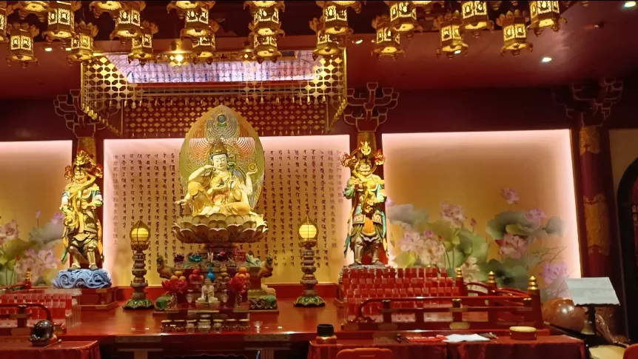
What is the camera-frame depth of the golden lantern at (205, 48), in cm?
393.6
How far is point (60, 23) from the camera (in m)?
3.646
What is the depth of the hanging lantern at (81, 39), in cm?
410.5
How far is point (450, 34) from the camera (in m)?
3.768
